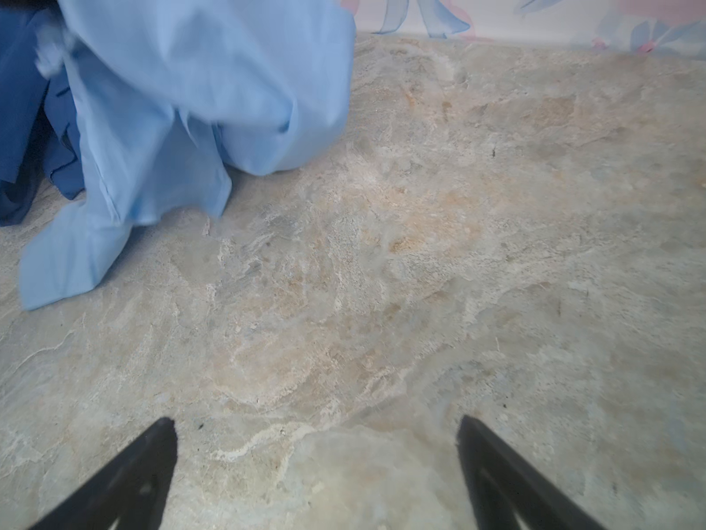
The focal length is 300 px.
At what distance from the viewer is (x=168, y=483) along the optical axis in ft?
0.274

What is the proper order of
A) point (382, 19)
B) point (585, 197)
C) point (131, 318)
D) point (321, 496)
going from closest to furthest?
point (321, 496)
point (131, 318)
point (585, 197)
point (382, 19)

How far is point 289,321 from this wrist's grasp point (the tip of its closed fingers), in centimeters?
19.7

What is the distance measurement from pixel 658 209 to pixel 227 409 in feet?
1.403

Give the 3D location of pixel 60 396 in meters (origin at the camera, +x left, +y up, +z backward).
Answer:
(0.293, -0.123, -0.265)

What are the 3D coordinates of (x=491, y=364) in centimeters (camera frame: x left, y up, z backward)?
(-11.4, -7.8, -26.4)

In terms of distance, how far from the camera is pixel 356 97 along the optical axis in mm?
380

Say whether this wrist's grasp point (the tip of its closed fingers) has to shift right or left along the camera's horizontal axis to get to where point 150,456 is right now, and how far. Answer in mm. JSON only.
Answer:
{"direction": "left", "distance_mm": 42}

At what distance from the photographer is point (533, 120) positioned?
0.351m

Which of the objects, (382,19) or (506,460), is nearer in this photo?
(506,460)

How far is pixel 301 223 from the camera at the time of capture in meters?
0.321

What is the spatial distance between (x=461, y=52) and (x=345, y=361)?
385 millimetres

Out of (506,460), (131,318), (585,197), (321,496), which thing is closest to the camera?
(506,460)

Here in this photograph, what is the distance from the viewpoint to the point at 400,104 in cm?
37.2

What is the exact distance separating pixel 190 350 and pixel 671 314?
1.370ft

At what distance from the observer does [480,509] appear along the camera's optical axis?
0.088 m

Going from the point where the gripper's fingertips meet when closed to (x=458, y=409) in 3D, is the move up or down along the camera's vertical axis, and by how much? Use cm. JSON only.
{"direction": "down", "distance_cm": 6.0}

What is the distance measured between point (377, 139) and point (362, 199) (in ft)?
0.262

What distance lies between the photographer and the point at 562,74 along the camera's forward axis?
0.370 m

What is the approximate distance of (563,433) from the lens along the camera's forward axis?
0.803 feet

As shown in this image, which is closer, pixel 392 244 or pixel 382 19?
pixel 392 244

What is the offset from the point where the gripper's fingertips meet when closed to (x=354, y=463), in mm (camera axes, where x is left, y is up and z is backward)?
(-12, -99, -148)

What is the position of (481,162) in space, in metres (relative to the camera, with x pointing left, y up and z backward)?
(-0.135, 0.103, -0.335)

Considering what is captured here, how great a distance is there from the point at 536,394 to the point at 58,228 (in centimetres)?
51.2

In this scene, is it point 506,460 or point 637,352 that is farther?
point 637,352

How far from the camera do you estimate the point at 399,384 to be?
0.261 meters

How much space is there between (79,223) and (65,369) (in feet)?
0.475
